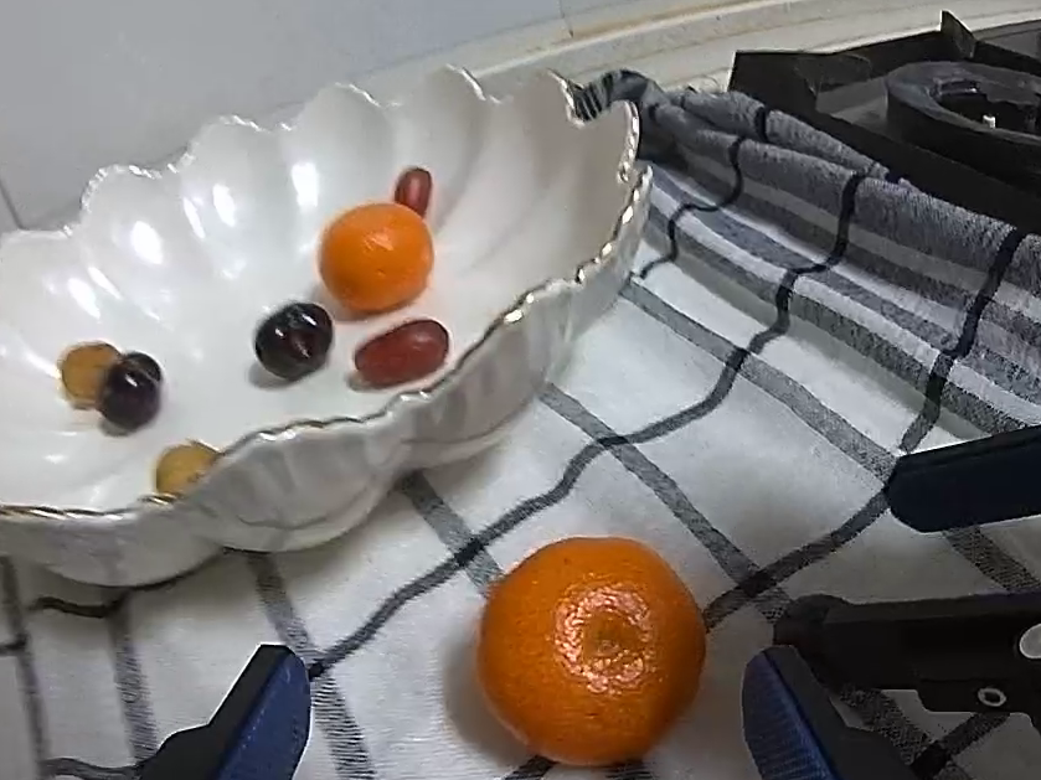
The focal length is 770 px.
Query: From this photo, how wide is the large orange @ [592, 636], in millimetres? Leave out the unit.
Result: 45
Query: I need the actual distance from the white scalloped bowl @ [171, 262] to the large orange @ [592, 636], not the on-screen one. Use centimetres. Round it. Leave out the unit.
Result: 28
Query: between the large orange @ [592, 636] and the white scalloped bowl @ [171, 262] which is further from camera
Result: white scalloped bowl
